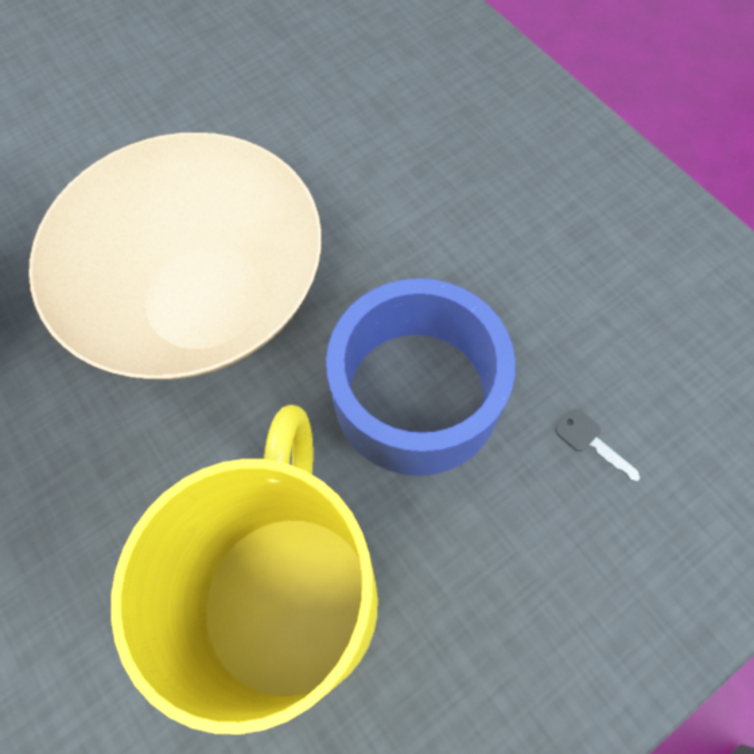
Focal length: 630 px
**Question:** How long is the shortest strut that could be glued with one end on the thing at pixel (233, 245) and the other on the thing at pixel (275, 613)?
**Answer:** approximately 0.041 meters

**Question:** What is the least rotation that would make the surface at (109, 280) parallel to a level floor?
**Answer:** approximately 48°

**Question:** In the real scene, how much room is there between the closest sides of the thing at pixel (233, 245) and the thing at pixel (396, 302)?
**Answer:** approximately 0.021 meters

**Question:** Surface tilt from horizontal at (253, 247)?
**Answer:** approximately 45°

